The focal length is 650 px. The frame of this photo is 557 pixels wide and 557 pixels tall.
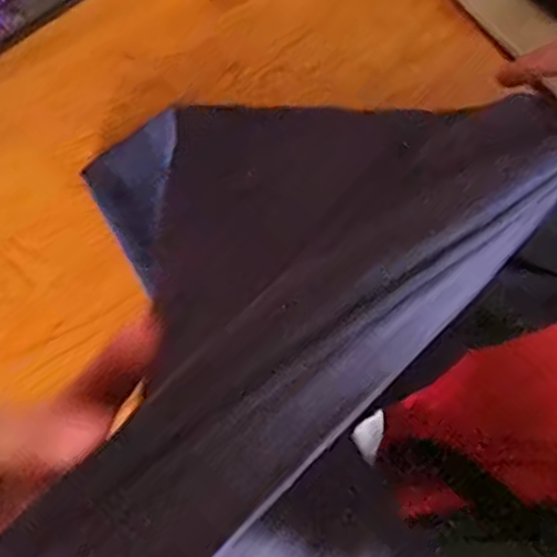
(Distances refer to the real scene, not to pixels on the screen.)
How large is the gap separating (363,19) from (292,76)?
7.5cm

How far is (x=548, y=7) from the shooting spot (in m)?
0.478

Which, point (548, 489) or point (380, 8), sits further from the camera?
point (548, 489)

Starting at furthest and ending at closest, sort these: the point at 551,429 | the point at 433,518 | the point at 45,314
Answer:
the point at 551,429 > the point at 433,518 > the point at 45,314

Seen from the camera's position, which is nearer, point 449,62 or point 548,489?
point 449,62

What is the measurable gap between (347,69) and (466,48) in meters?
0.090

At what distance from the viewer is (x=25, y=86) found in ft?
1.421

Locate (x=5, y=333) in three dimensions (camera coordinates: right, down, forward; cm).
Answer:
(-16.7, 3.3, 39.2)

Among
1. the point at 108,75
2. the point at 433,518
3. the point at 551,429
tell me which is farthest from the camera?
the point at 551,429

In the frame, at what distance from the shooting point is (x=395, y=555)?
48.4 centimetres

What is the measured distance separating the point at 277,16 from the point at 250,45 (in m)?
0.034

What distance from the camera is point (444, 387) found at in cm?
59.7

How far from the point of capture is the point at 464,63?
475mm

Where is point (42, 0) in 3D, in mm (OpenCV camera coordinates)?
(-170, -200, 447)

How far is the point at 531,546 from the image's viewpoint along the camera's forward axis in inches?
19.74

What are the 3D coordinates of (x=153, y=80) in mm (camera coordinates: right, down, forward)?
(-88, -139, 443)

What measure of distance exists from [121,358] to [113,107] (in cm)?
32.1

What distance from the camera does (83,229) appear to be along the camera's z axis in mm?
411

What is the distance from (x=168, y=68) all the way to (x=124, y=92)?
36 mm

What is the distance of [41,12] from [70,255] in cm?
18.5

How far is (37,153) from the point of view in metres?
0.424

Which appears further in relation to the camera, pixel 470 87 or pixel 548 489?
pixel 548 489

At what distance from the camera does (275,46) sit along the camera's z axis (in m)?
0.466
